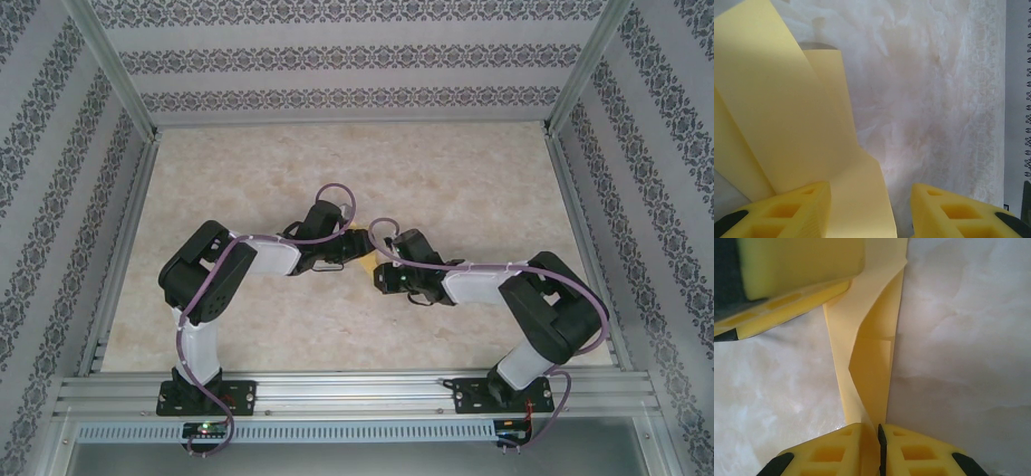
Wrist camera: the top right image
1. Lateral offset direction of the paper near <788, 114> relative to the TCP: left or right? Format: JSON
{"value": "left"}
